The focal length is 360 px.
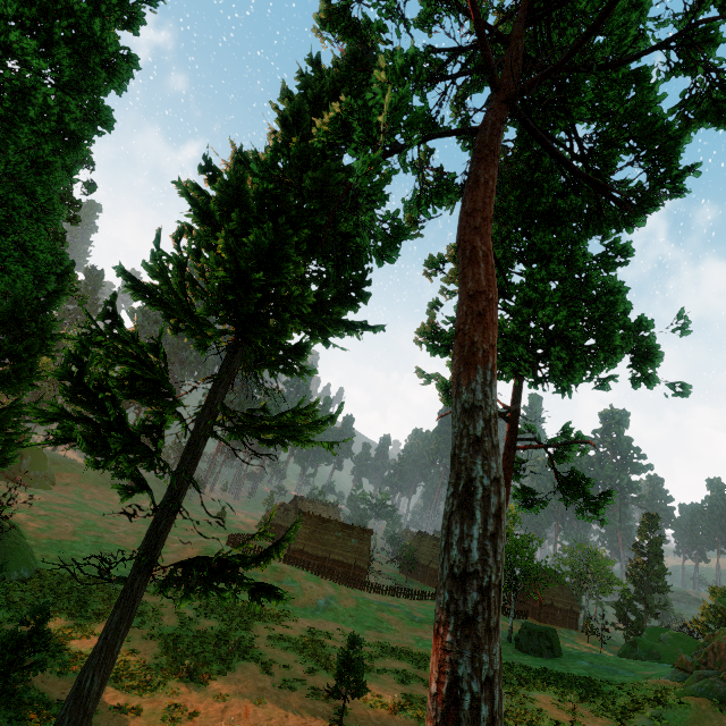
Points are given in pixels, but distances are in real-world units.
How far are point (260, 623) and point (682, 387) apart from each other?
31.2 m

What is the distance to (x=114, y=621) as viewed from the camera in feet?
36.0

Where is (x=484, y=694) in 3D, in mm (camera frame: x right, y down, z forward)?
(1522, 4142, 4531)

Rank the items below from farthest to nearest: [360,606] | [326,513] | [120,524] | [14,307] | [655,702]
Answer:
[326,513] > [120,524] > [360,606] > [655,702] > [14,307]

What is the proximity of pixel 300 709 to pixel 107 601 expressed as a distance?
16.7 metres

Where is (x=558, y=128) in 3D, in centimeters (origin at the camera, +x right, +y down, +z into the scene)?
(808, -967, 1499)

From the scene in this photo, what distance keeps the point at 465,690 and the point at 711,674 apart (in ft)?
92.6

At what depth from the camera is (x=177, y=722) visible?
15.0m

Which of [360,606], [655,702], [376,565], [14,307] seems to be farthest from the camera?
[376,565]

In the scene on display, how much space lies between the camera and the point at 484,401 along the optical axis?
6.31 m

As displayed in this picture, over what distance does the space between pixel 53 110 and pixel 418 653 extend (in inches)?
1512

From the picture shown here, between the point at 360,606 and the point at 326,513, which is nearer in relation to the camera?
the point at 360,606

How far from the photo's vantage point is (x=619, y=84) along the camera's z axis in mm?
12742

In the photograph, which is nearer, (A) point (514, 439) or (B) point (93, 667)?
(B) point (93, 667)

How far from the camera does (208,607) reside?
1106 inches

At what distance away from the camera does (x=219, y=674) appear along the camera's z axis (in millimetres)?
19328

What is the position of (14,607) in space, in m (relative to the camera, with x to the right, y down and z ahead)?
(-20.83, 14.59, 21.67)

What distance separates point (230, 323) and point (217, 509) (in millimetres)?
75767

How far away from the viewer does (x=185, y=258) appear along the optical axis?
1339 centimetres

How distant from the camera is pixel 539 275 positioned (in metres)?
14.9

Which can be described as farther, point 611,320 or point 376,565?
point 376,565

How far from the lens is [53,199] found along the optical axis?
10773 millimetres

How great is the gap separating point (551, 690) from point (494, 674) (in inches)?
1104
